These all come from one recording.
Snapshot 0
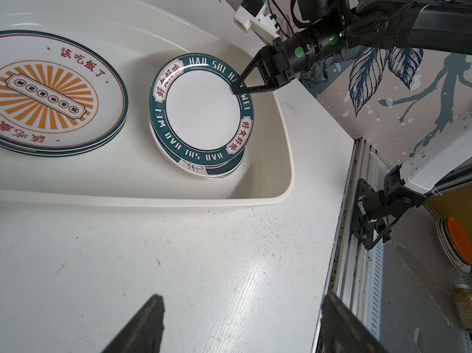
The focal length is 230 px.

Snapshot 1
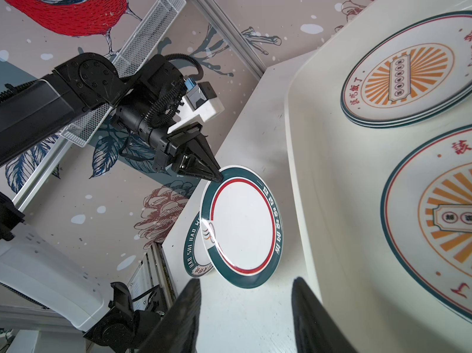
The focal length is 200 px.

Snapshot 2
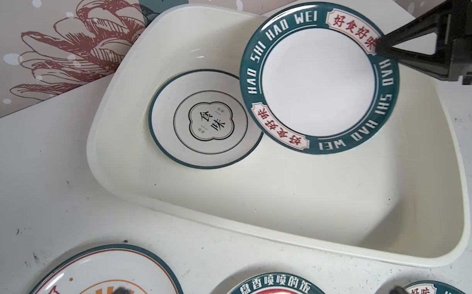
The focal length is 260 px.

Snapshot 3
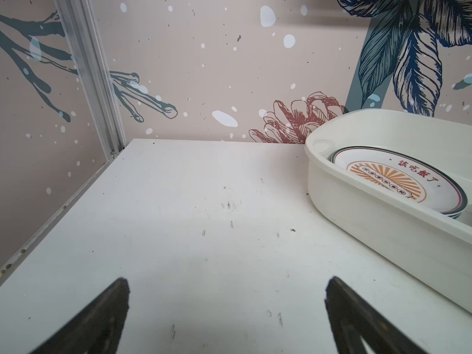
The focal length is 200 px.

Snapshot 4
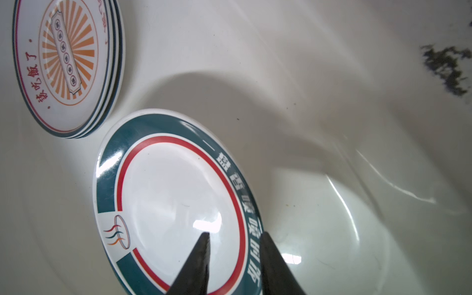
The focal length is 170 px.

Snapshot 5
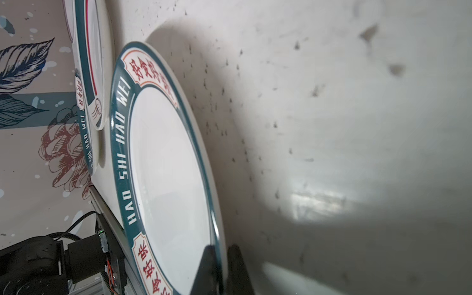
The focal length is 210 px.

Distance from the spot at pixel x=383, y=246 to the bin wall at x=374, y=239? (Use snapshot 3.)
0.4 inches.
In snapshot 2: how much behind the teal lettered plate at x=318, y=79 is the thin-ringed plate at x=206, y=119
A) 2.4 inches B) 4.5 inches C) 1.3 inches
B
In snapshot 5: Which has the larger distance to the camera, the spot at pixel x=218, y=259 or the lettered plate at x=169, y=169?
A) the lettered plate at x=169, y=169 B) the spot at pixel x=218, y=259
A
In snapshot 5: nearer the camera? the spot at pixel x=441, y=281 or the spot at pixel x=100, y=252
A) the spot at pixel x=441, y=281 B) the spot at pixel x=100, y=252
A
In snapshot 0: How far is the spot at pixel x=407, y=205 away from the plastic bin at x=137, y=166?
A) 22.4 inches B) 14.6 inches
A
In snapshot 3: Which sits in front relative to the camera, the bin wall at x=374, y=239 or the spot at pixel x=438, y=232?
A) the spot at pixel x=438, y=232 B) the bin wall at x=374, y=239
A
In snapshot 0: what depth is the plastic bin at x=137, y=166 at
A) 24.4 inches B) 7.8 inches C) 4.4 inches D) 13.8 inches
D
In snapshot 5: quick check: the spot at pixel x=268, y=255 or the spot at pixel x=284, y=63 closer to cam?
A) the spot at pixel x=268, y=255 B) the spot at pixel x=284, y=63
B
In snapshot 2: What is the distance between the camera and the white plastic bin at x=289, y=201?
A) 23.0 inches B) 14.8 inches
B
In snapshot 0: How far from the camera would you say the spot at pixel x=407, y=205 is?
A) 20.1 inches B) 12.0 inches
A
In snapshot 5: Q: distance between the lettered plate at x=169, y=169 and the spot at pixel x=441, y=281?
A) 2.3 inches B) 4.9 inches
B
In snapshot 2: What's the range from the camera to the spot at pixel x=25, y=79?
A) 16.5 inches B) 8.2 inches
A
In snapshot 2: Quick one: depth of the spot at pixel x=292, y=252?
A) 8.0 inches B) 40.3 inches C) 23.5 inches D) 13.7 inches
D
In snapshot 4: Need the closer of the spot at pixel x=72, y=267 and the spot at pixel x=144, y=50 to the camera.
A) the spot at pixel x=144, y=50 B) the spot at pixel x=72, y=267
A
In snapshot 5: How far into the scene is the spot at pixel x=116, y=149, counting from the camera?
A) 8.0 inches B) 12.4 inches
A
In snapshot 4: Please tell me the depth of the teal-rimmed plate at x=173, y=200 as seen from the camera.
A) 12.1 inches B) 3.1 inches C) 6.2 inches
C
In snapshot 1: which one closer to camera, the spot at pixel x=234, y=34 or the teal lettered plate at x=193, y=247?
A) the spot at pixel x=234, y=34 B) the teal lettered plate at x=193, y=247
B
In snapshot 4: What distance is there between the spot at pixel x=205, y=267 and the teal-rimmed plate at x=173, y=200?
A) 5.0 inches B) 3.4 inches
B
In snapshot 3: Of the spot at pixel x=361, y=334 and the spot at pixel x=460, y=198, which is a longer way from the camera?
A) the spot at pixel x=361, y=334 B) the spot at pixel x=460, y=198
B
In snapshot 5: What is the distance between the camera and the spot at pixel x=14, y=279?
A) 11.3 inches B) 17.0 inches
A
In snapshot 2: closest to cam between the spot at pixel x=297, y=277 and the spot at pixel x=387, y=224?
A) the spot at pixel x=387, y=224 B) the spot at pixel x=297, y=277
B
